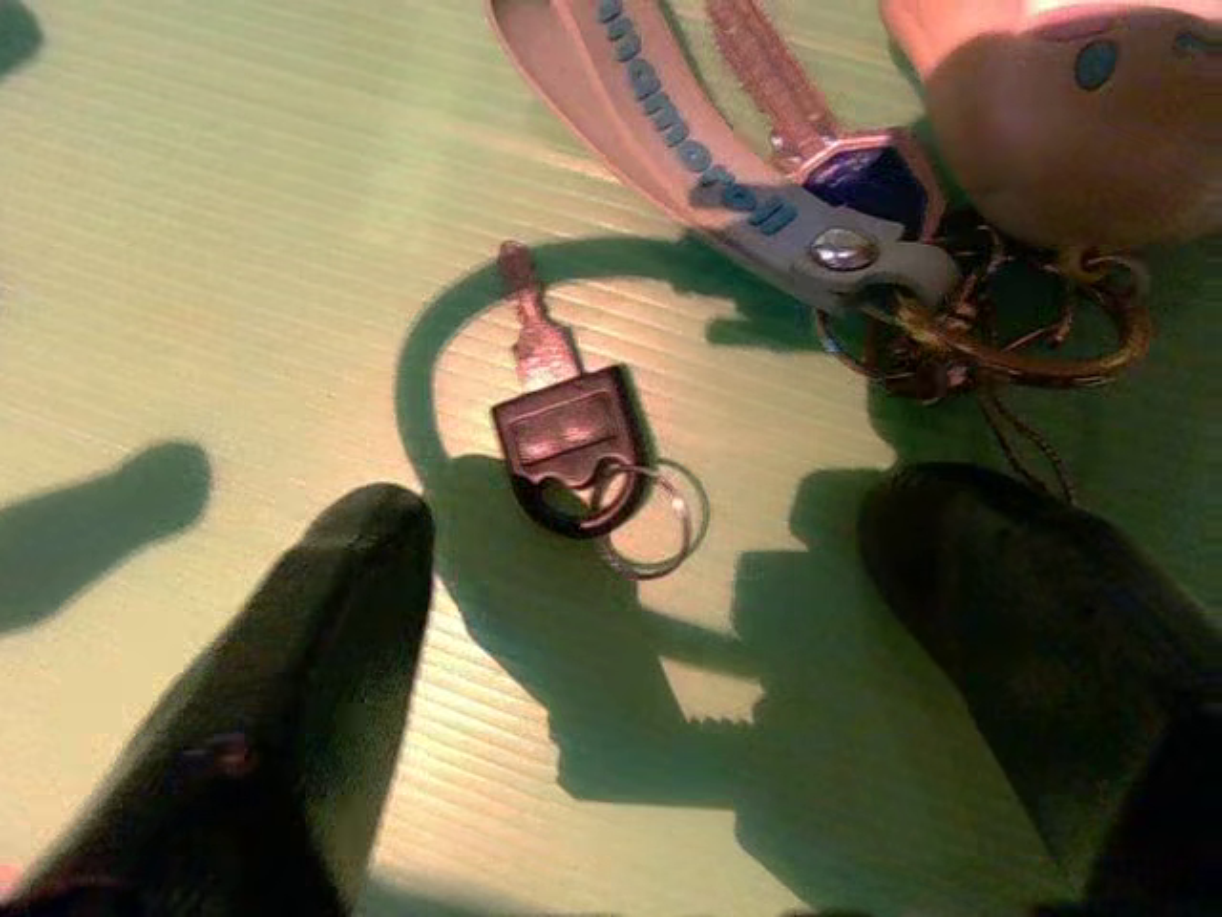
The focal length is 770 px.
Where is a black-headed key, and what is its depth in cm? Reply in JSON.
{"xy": [569, 430], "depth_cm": 11.3}
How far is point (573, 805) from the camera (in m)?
0.117
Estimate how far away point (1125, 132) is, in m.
0.082
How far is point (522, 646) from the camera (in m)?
0.118
